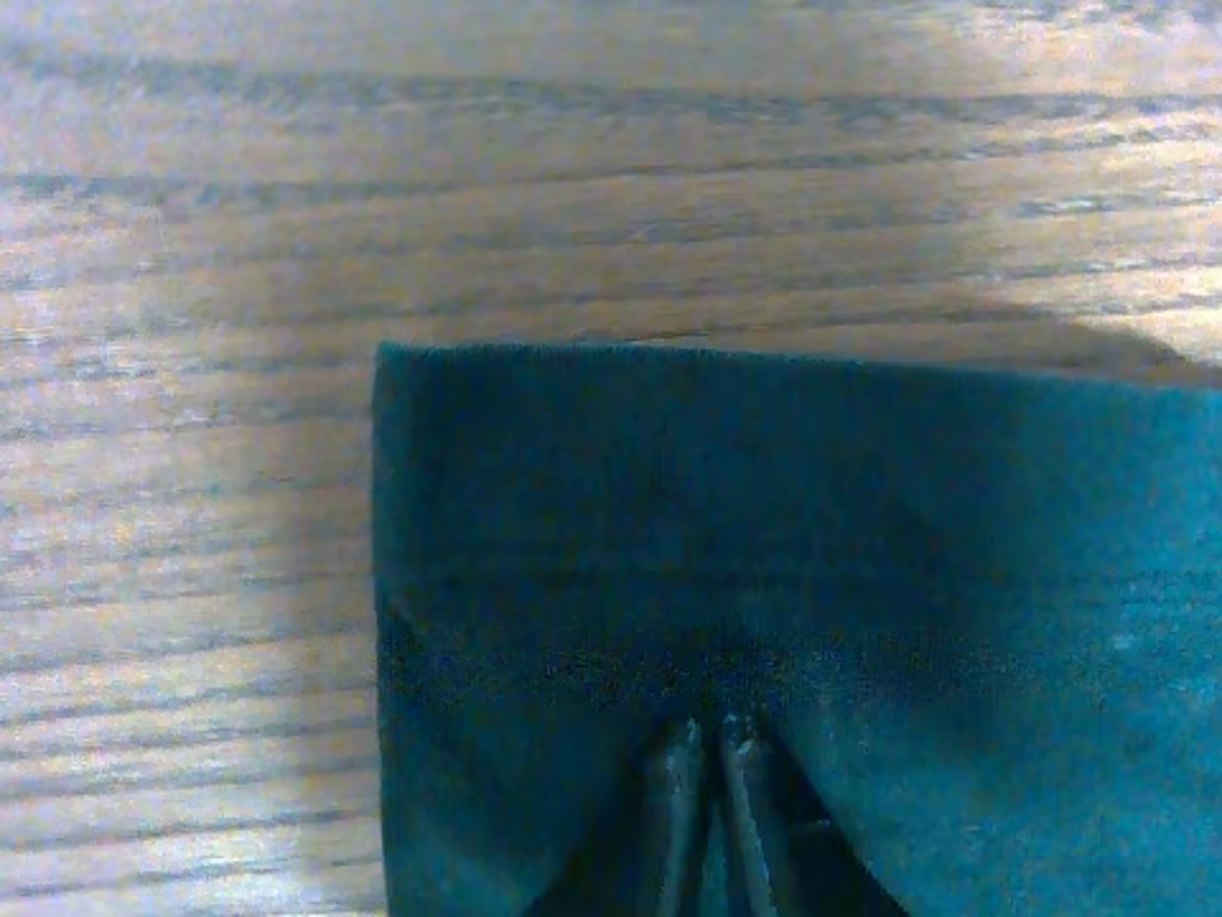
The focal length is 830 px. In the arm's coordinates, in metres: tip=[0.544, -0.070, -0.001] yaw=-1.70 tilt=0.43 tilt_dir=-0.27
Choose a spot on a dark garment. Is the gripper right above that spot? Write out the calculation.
Dark garment: at (1106, 620)
Going straight down, the gripper lands at: (704, 740)
Error right in the image ≈ 0.049 m
Error up in the image ≈ 0.014 m
Image right, in the arm's axes = (cos(yaw), sin(yaw)) = (cos(-1.70), sin(-1.70)) = (-0.129, -0.992)
Image up, in the arm's axes = (-sin(yaw), cos(yaw)) = (0.992, -0.129)
Move = error right × image right + error up × image up = 0.049 × (-0.129, -0.992) + 0.014 × (0.992, -0.129) = (0.008, -0.050) m
Goal = tip + move = (0.544, -0.070) + (0.008, -0.050) = (0.552, -0.120) m
Distance to move = √(0.008² + (-0.050)²) = 0.051 m
Lined up (within 0.02 m)? 0.051 ≥ 0.02, so no
